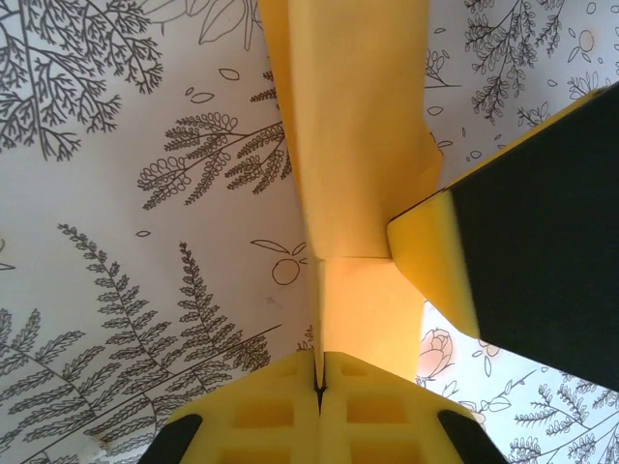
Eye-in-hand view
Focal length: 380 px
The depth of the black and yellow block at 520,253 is 7.1 cm.
